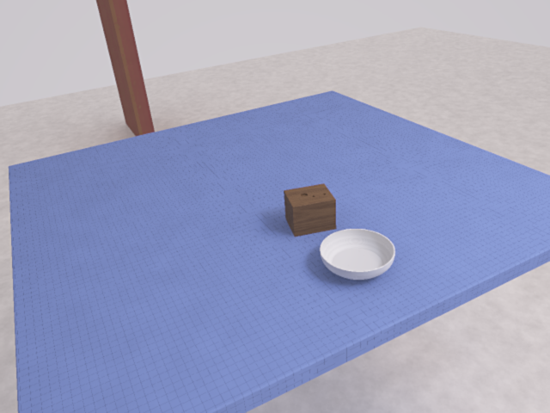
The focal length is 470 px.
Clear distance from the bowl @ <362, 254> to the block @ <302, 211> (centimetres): 5.0 cm
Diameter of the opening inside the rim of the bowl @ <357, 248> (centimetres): 10.7 cm
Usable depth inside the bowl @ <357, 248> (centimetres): 2.6 cm
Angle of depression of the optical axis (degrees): 30 deg
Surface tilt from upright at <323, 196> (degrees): 89 deg
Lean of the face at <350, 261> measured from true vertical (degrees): 90 deg
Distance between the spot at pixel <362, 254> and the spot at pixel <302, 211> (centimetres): 12.1 cm
